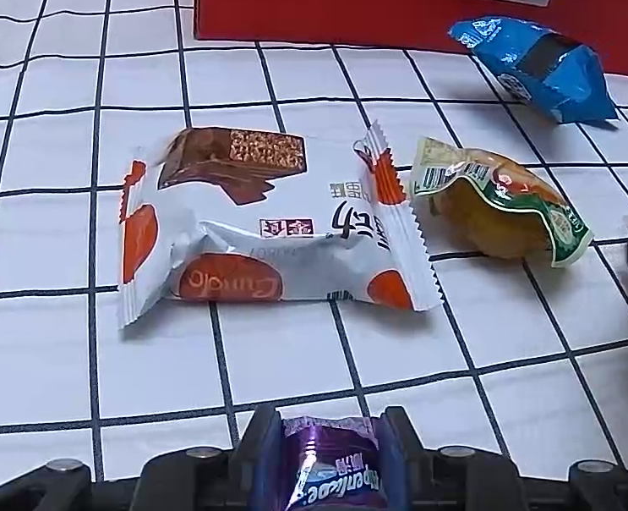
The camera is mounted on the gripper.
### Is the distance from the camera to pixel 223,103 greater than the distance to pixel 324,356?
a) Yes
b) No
a

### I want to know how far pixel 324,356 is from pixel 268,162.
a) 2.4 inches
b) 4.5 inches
a

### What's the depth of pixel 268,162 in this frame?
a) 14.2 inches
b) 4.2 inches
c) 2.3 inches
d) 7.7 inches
d

